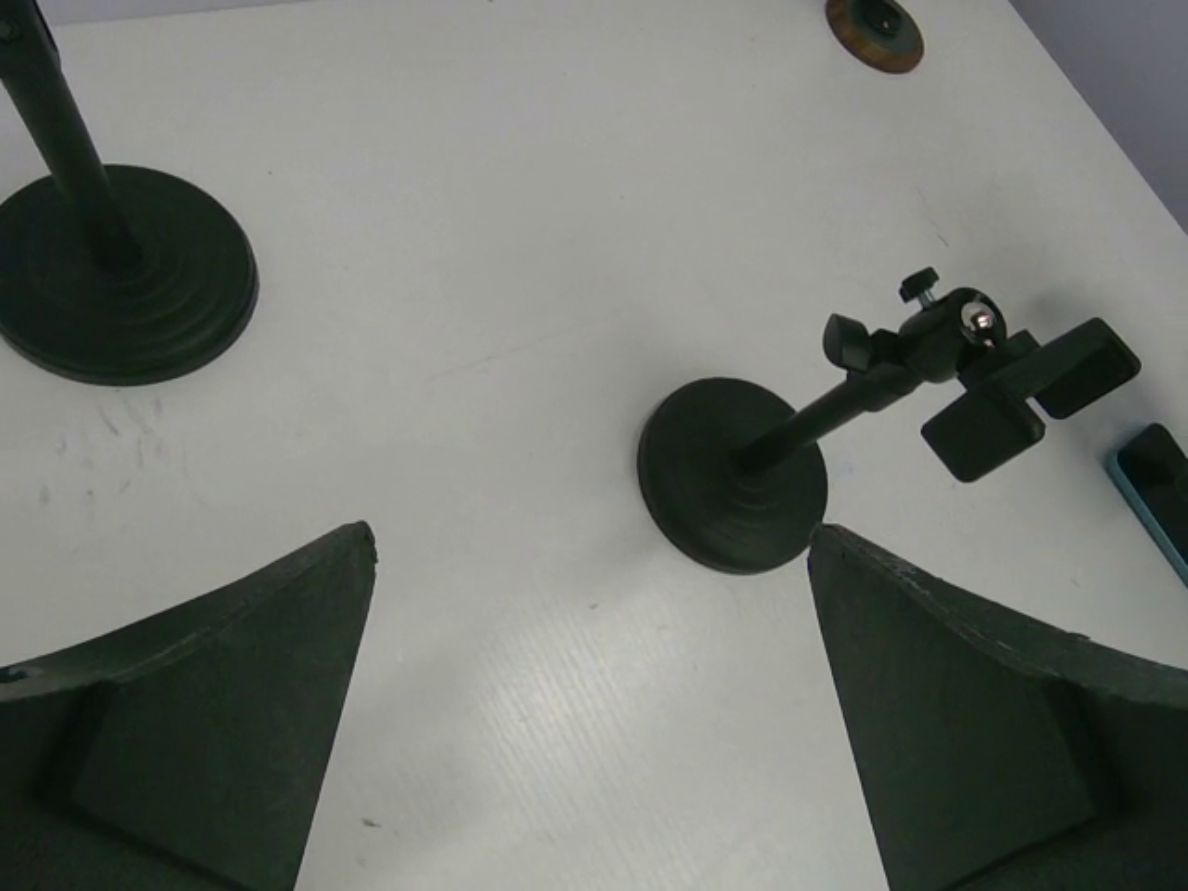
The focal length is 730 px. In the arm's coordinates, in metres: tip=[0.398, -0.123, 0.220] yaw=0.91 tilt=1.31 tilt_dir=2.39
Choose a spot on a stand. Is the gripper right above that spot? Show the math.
Stand: pixel (130, 283)
Where the gripper would land: (446, 669)
Error right in the picture ≈ -0.158 m
Error up in the picture ≈ 0.157 m
Picture right, in the arm's axes = (cos(yaw), sin(yaw)) = (cos(0.91), sin(0.91)) = (0.614, 0.790)
Picture up, in the arm's axes = (-sin(yaw), cos(yaw)) = (-0.790, 0.614)
Move = error right · picture right + error up · picture up = -0.158 · (0.614, 0.790) + 0.157 · (-0.790, 0.614) = (-0.221, -0.028) m
Goal = tip + move = (0.398, -0.123) + (-0.221, -0.028) = (0.177, -0.151) m
Distance to move = √((-0.221)² + (-0.028)²) = 0.223 m
Lined up (within 0.02 m)? 0.223 ≥ 0.02, so no
